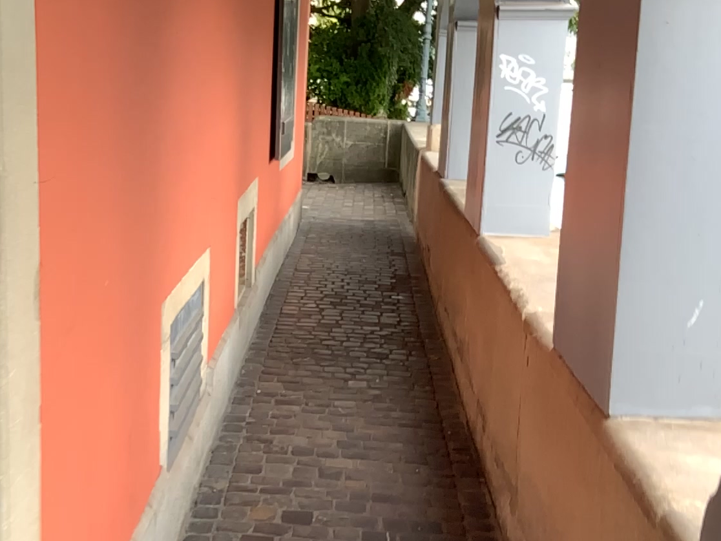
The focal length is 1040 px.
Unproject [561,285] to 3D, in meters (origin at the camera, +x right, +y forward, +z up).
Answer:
(0.47, 2.49, -0.04)

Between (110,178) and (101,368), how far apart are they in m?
0.37

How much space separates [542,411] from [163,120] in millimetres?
1224

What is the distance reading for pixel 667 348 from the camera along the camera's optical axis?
210 cm

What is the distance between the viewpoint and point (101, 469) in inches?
78.5

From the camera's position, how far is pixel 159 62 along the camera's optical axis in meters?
2.47

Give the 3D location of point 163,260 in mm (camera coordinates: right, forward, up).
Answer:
(-514, 2686, 25)

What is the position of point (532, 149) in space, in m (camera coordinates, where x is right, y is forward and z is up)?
(0.69, 4.22, 0.48)

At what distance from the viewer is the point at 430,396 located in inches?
176

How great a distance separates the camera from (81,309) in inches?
71.4

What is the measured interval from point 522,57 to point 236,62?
1.16 m

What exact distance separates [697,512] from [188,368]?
1.93 meters

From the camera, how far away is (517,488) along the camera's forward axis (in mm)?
2981

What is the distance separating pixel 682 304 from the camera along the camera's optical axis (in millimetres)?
2099

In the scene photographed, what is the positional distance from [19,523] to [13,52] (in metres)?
0.69

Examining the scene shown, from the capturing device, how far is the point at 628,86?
2076 millimetres

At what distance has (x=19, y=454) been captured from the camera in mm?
1506
